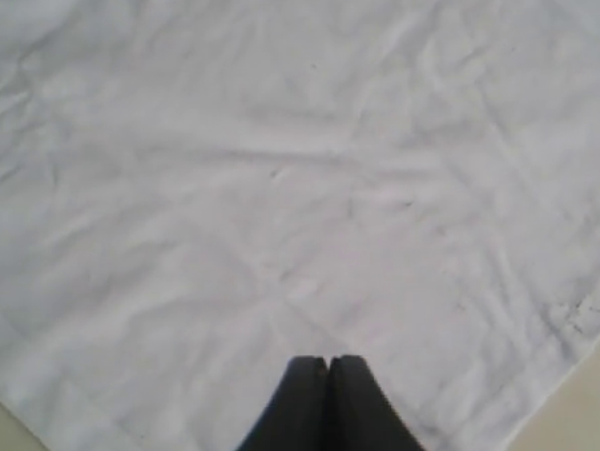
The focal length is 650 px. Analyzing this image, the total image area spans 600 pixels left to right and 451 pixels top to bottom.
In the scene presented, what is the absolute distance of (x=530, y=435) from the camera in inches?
12.83

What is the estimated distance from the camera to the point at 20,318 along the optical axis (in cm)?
32.0

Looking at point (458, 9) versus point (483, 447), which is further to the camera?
point (458, 9)

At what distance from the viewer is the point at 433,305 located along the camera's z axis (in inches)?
13.25

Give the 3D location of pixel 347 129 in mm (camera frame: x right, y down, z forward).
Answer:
(26, -52, 354)

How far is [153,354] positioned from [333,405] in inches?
9.40

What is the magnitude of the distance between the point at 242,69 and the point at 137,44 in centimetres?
5.7

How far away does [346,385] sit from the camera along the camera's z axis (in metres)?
0.10

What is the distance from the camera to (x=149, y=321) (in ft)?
1.06

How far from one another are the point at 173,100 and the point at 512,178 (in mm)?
187

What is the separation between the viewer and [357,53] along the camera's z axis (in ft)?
1.20

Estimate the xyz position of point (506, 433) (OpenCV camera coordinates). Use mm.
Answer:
(103, 103, 325)

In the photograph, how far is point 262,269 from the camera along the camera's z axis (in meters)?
0.33

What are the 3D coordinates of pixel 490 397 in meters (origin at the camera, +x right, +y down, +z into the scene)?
(0.096, 0.087, 0.329)

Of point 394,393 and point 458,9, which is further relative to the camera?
point 458,9

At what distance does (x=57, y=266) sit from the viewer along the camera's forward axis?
32.6 cm

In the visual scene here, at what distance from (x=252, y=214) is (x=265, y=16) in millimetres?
107

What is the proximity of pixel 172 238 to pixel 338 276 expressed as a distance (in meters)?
0.09

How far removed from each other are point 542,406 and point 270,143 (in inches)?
7.65

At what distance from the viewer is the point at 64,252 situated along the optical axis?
1.076 ft
